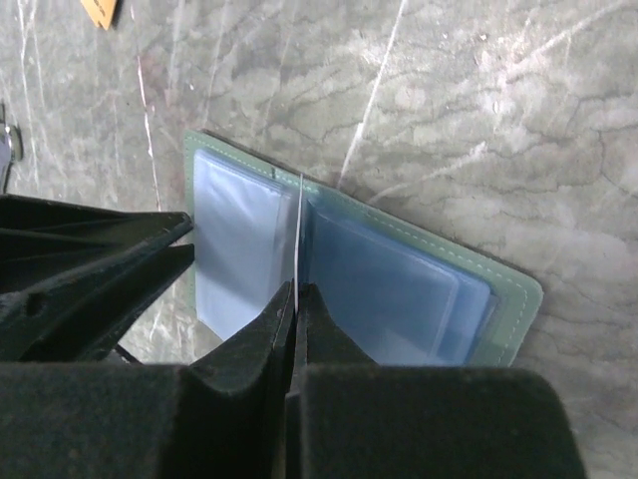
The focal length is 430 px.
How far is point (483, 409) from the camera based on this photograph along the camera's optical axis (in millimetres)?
31

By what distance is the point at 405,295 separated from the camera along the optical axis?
0.14 metres

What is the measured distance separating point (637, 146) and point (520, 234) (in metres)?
0.03

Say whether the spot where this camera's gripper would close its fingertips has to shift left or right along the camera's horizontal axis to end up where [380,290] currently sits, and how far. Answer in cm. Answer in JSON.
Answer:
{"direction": "right", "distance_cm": 2.8}

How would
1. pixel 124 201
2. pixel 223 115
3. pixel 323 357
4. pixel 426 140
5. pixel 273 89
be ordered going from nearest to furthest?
pixel 323 357
pixel 426 140
pixel 273 89
pixel 223 115
pixel 124 201

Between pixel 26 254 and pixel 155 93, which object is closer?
pixel 26 254

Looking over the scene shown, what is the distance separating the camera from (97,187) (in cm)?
29.0

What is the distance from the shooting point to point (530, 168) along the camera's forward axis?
0.371ft

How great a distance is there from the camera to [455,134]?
0.404 feet

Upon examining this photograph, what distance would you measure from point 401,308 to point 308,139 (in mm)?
69

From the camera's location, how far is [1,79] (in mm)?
350

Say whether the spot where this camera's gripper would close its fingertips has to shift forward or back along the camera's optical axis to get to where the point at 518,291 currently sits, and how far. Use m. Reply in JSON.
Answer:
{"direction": "back", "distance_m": 0.025}

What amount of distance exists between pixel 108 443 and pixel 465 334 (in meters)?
0.12

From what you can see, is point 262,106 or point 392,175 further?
point 262,106

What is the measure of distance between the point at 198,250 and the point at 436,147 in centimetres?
13.3

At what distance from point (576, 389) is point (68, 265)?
0.600 ft

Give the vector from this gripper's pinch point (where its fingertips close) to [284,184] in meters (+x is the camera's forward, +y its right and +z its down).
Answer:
(0.023, -0.007, -0.040)

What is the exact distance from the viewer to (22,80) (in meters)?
0.32

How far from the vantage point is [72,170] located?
12.17 inches

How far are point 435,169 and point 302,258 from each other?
62 mm

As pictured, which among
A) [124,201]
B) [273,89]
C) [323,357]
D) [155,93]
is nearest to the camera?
[323,357]

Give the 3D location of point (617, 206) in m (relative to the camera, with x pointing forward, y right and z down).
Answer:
(0.103, 0.072, -0.008)

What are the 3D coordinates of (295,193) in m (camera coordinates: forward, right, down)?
(0.167, -0.009, -0.018)

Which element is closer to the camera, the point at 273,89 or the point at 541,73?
the point at 541,73

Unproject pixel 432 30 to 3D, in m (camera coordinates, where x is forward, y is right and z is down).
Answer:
(0.119, 0.031, -0.058)

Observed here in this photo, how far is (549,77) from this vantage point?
0.342 ft

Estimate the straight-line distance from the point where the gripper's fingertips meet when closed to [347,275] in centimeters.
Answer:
2.0
